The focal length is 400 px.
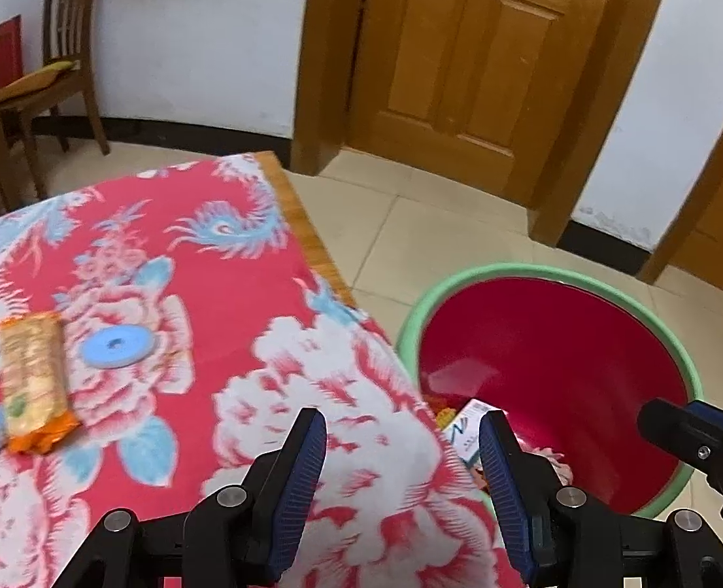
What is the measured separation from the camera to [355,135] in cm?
151.0

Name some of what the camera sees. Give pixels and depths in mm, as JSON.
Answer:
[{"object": "counter", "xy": [167, 273], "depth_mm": 255}]

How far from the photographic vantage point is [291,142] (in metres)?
1.348

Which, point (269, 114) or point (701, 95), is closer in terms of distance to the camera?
point (701, 95)

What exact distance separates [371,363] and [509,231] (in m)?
1.221

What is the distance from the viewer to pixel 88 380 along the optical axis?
0.190 metres

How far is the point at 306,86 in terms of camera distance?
1.170m

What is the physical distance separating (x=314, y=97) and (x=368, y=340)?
118.3 centimetres

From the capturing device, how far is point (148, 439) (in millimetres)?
174

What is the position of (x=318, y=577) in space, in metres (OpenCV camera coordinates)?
(-0.022, 0.118, 0.140)

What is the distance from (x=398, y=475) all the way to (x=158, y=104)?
169.5cm

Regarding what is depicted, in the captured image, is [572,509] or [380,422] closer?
[572,509]

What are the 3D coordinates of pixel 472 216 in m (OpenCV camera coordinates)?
(0.377, -0.271, 1.339)

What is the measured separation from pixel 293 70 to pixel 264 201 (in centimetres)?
107.8

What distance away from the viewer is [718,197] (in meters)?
1.057

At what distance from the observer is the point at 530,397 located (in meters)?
0.428

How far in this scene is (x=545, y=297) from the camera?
34.8 centimetres
